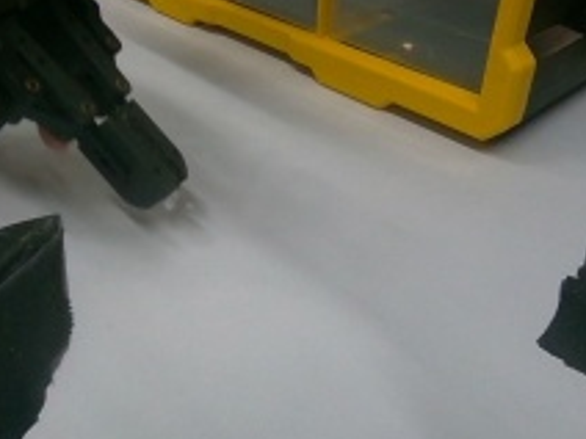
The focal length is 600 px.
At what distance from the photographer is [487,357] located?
0.213m

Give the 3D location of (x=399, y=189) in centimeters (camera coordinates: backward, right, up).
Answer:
(-29.3, 5.1, 1.5)

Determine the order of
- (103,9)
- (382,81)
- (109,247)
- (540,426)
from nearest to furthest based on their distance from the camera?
(540,426) < (109,247) < (382,81) < (103,9)

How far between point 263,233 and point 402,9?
15.4 cm

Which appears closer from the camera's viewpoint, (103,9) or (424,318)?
(424,318)

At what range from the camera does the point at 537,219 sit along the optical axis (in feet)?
0.906

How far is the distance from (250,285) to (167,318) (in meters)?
0.035

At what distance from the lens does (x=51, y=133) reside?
243 millimetres

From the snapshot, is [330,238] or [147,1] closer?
[330,238]

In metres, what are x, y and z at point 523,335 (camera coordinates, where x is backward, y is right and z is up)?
(-0.221, 0.083, -0.042)

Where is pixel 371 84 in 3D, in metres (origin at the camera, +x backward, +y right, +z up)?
(-0.351, 0.045, 0.079)

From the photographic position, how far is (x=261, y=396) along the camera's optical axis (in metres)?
0.199

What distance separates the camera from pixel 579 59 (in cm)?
33.1

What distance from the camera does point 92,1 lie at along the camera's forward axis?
0.256 metres

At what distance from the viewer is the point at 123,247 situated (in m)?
0.258

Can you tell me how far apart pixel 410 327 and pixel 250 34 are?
0.878 feet

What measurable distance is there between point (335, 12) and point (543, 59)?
126 mm

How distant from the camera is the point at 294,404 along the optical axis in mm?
197

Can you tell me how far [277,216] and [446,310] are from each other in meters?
0.086

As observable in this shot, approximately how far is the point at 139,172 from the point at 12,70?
0.061m

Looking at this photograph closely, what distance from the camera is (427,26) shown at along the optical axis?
0.322 meters

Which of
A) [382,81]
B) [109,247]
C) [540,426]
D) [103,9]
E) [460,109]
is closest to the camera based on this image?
[540,426]

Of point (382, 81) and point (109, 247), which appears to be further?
point (382, 81)
